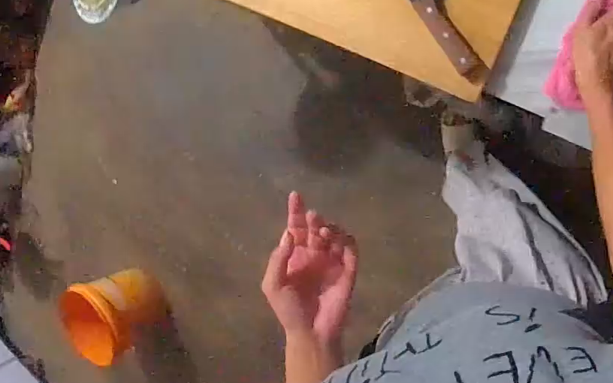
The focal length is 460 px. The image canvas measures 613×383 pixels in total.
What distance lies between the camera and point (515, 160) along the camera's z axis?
3.621 feet

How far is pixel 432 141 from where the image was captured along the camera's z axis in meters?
1.23

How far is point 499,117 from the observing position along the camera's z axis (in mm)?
1128

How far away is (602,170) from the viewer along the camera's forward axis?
402 mm

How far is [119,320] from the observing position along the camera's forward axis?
1586 mm

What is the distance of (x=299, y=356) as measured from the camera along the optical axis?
0.45 m

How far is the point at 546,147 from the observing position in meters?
1.05

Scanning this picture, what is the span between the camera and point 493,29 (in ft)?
1.74
